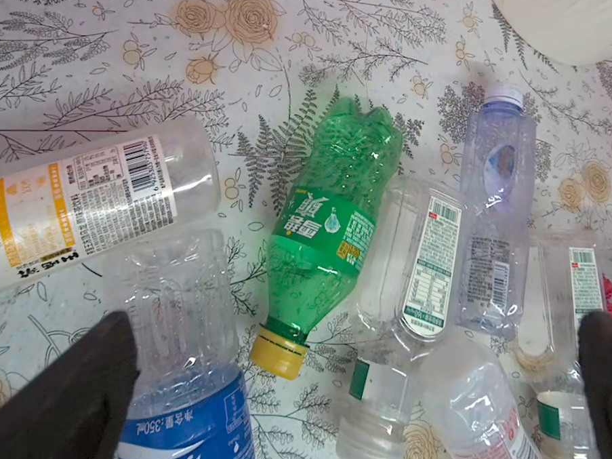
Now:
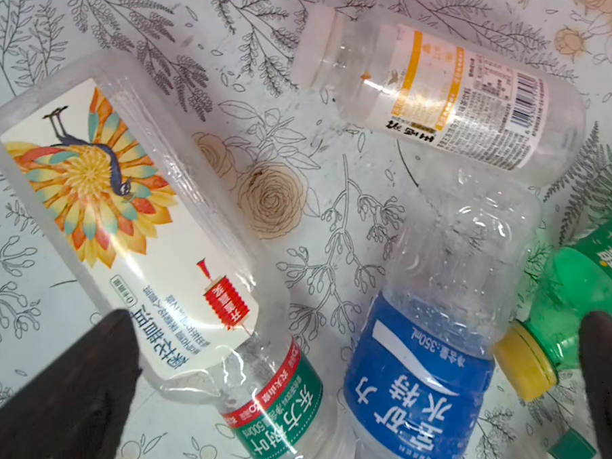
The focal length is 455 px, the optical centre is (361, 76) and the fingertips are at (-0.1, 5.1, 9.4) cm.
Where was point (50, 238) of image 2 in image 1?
out of view
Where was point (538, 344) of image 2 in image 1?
[275, 331]
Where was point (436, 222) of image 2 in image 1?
[160, 299]
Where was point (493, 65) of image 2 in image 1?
[95, 156]
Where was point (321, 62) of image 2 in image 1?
out of view
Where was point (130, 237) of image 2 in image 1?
out of view
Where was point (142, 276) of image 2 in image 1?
out of view
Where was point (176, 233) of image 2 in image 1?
out of view
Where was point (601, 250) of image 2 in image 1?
[286, 222]
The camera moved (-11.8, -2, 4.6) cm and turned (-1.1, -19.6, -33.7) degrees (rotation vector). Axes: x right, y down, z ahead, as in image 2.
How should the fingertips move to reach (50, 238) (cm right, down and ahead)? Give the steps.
Match in image 1: out of view, so can't triangulate
Depth ≈ 17.7 cm
Right of the camera ≈ -12.1 cm
Down from the camera ≈ 5.9 cm
From the fingertips = (right, down, depth) - fingertips = (-12.1, 5.9, 17.7) - (-0.1, 5.1, 9.4) = (-12.0, 0.8, 8.3) cm
Would the fingertips close on that exact spot? no
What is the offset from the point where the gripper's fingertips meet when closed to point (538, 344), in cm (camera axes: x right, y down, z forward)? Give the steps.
Match in image 1: (275, 331)
Lens distortion: small
Corrected for the turn = (275, 331) rotated by (1.1, 19.6, 33.7) degrees = (306, 265)
Shift in x = 306 - 538 = -232 px
Pixels from centre = 306 - 361 = -55 px
Depth = (focal length · move right - pixels from centre · move ahead) / shift = (455 · (-11.8) - (-55) · 4.6) / (-232) = (-5369 - (-253)) / (-232) = -5116 / (-232) = 22.1 cm
Right of the camera ≈ 8.7 cm
Down from the camera ≈ 12.1 cm
From the fingertips = (right, down, depth) - fingertips = (8.7, 12.1, 22.1) - (-0.1, 5.1, 9.4) = (8.8, 7.0, 12.7) cm
Would the fingertips close on that exact spot? no
